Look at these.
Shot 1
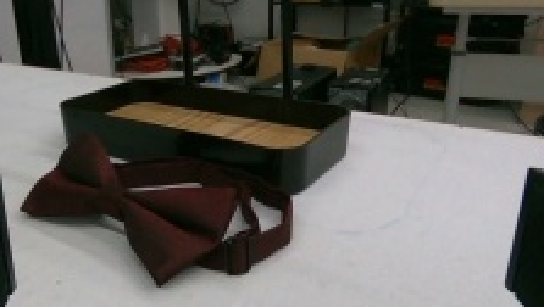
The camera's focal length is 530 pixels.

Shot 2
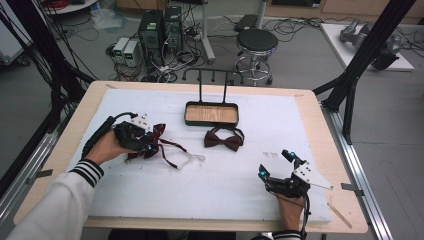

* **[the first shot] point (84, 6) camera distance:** 223.6 centimetres
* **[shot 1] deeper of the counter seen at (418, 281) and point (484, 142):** point (484, 142)
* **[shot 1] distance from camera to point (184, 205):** 24.3 centimetres
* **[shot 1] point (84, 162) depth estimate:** 27.8 centimetres
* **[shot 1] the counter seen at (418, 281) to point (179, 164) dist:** 15.2 centimetres
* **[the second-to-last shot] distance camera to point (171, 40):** 309.8 centimetres
